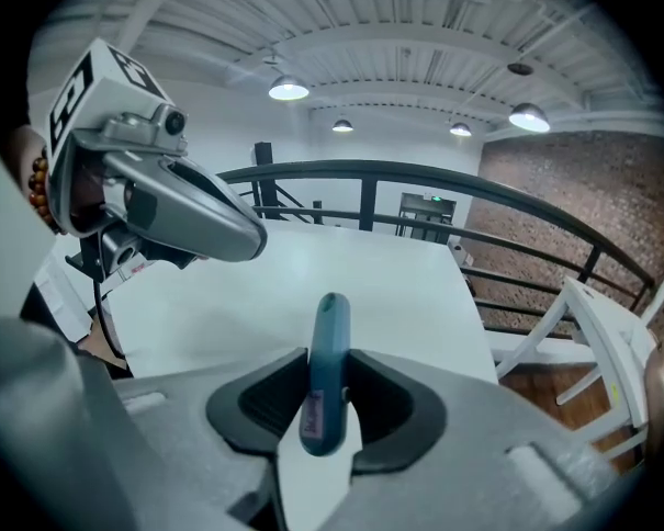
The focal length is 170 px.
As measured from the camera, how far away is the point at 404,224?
26.99 inches

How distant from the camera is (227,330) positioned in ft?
0.700

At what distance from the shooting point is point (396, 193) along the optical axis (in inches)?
214.69

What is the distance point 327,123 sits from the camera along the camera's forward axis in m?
4.712

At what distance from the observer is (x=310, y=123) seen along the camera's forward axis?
4800mm

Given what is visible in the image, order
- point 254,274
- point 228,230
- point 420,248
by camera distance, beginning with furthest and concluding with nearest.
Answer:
point 420,248, point 254,274, point 228,230

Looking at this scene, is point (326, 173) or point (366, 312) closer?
point (366, 312)

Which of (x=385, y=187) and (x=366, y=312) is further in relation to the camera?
(x=385, y=187)

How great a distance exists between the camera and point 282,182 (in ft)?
15.063

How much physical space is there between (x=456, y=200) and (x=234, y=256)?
22.727ft

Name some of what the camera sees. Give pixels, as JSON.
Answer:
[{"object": "teal utility knife", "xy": [329, 327]}]

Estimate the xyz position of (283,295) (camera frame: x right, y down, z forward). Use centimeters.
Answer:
(-8.5, 5.3, 28.3)

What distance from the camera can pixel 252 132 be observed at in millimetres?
3182

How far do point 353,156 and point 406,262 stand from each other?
6.151 metres

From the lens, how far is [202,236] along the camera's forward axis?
77 mm

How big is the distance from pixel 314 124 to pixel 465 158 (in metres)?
5.253

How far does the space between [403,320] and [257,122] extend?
16.635ft

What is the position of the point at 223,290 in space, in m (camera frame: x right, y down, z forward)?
(-0.213, 0.048, 0.289)
